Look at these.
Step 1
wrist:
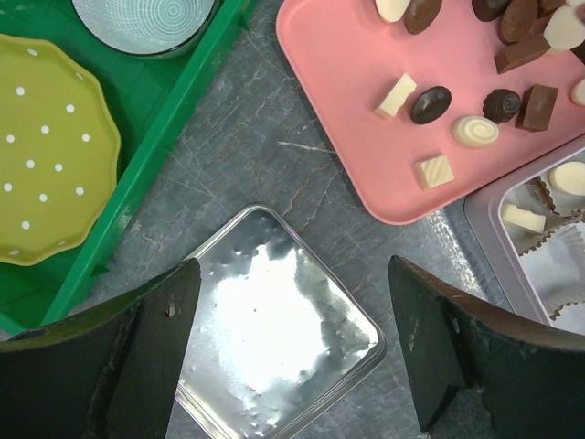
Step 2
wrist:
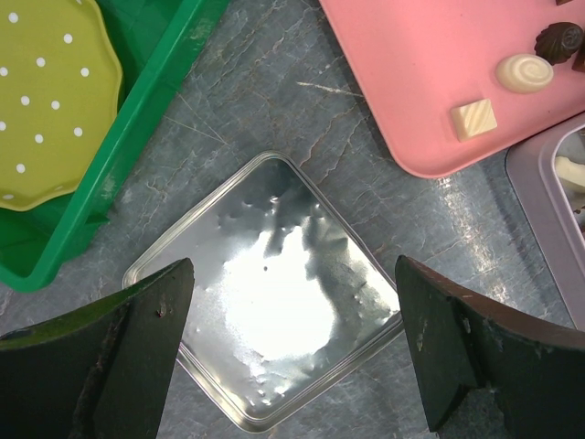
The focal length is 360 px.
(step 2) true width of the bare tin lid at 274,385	19.2 cm
